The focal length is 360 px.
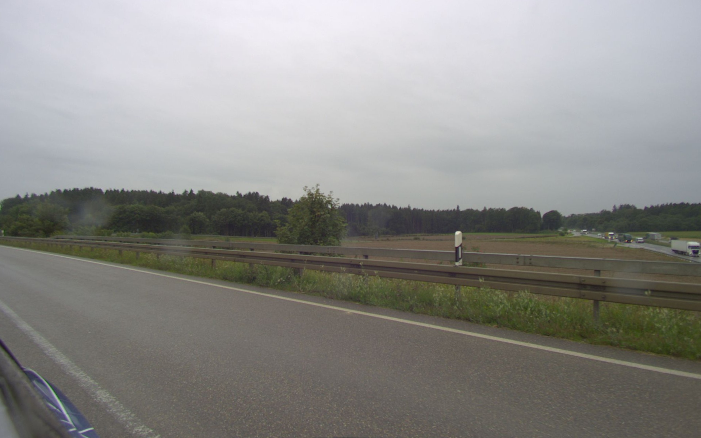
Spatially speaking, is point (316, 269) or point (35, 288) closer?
point (316, 269)

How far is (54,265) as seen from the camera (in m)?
14.3

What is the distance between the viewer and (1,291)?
8377 mm

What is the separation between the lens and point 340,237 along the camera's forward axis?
51.0 ft

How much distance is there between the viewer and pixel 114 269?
12.5 metres

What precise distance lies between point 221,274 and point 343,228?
6.84m

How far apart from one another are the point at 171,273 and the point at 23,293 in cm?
367

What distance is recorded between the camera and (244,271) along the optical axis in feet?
29.8

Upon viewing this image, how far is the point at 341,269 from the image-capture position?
24.6 feet

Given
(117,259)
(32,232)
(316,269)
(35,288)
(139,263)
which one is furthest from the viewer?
(32,232)

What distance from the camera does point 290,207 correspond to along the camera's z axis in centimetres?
1595

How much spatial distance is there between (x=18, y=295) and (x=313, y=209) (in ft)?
33.1

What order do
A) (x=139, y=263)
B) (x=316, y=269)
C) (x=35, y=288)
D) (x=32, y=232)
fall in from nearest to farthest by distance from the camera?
(x=316, y=269), (x=35, y=288), (x=139, y=263), (x=32, y=232)

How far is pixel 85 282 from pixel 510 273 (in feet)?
33.9

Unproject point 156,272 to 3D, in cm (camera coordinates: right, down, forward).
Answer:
(-604, 171, 1165)

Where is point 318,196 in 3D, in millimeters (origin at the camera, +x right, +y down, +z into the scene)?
(-1184, -905, 16005)

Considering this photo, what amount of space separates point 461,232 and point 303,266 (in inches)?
148

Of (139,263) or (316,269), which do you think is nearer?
(316,269)

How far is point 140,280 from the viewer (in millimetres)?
9793

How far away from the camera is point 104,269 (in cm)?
1258

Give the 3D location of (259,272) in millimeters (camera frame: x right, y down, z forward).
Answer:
(-2161, 1328, 9179)

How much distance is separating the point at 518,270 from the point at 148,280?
360 inches
